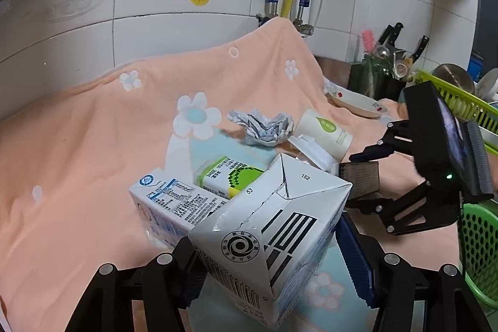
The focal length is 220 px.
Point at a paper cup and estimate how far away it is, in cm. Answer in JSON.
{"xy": [336, 140], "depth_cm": 30.8}
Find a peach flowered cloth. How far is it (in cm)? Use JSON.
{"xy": [270, 74], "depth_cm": 45.7}
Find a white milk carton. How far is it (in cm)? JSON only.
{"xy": [170, 207], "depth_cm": 15.0}
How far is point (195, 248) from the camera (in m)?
0.07
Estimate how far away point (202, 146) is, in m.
0.34
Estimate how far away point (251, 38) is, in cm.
42.9
